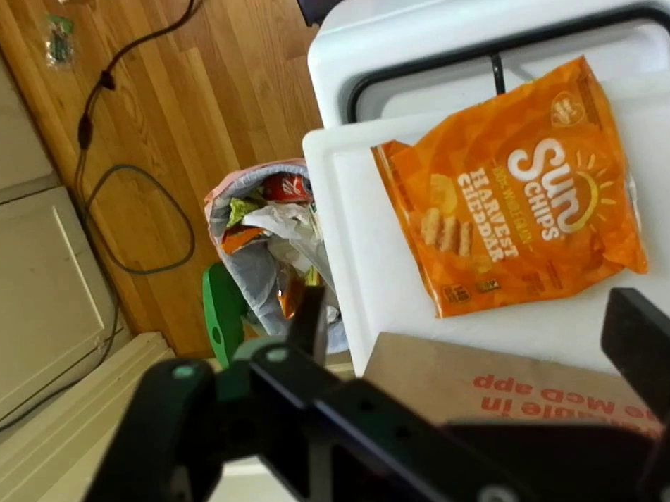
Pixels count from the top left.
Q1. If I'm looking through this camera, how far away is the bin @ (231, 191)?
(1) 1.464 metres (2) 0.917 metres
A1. 2

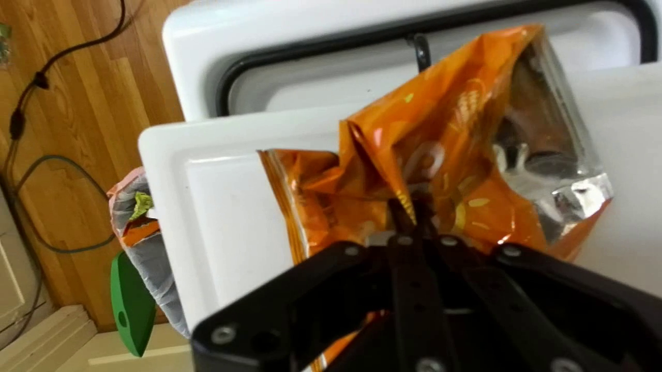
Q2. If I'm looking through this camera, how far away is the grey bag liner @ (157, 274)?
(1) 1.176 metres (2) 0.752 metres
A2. 2

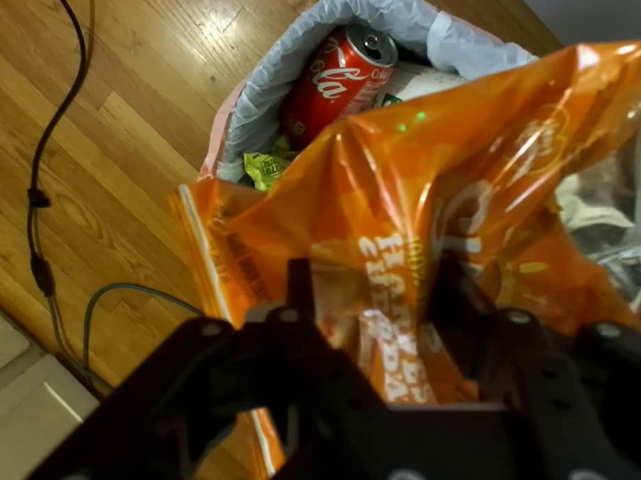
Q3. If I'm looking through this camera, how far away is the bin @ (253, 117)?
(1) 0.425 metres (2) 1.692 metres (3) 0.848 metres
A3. 1

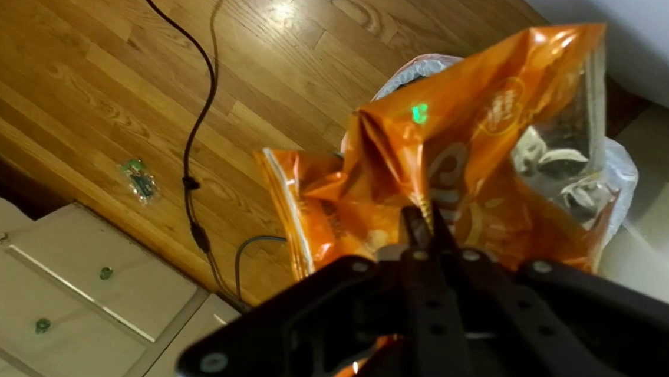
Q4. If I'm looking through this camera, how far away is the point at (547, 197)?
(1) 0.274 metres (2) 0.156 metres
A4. 2

